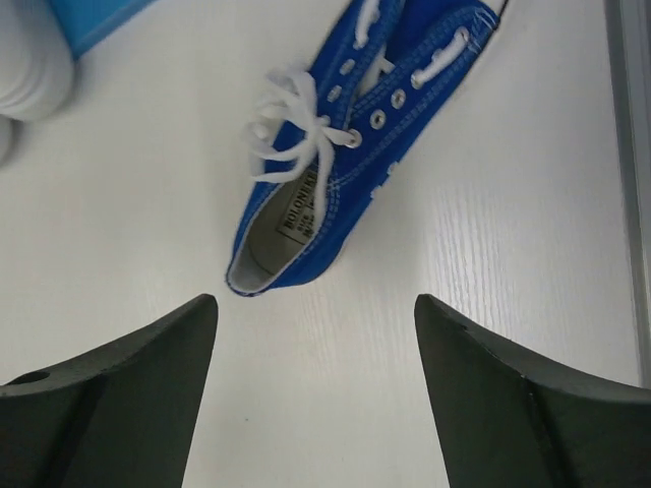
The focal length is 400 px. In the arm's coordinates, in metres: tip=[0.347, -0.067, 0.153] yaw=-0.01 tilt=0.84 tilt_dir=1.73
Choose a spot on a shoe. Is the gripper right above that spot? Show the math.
Shoe: pixel (349, 114)
Spot straight below the gripper: (350, 268)
Error right in the picture ~ 0.005 m
Error up in the picture ~ 0.085 m
Picture right, in the arm's axes = (cos(yaw), sin(yaw)) = (cos(-0.01), sin(-0.01)) = (1.000, -0.010)
Picture up, in the arm's axes = (-sin(yaw), cos(yaw)) = (0.010, 1.000)
Move = error right * picture right + error up * picture up = 0.005 * (1.000, -0.010) + 0.085 * (0.010, 1.000) = (0.006, 0.085) m
Goal = tip + move = (0.347, -0.067) + (0.006, 0.085) = (0.353, 0.018) m
Length of the move = sqrt(0.006**2 + 0.085**2) = 0.085 m
Lined up (within 0.02 m)? 0.085 >= 0.02, so no
